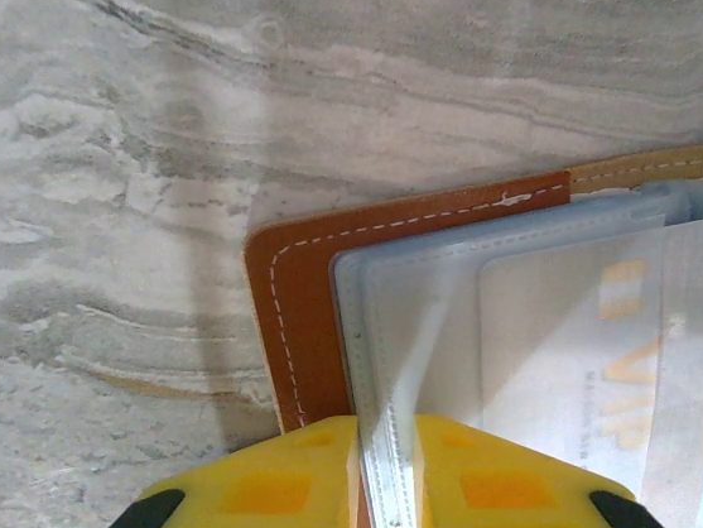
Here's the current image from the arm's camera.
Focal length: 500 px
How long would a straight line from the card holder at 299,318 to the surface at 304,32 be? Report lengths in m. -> ~0.044 meters.
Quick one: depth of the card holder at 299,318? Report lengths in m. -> ~0.083 meters.
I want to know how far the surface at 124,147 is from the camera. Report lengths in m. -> ~0.071 meters.
